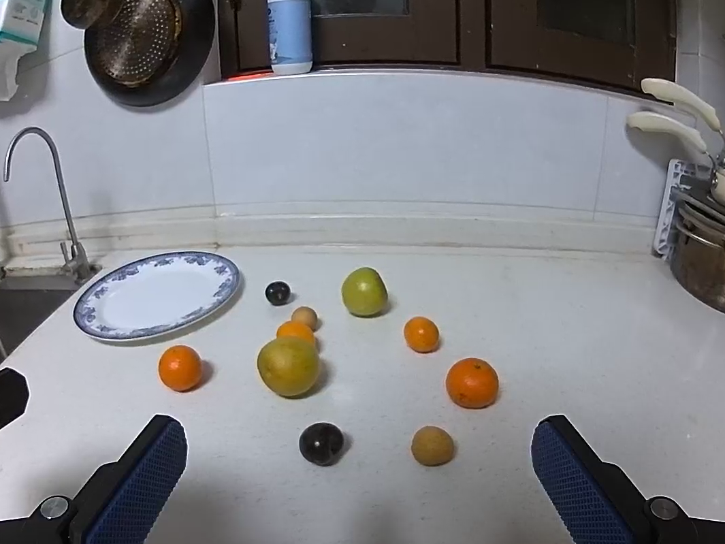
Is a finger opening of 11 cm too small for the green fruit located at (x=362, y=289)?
No.
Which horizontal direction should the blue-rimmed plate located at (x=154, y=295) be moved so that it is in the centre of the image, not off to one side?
Right.
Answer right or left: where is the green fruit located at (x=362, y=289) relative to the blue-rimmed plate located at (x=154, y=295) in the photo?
Right.
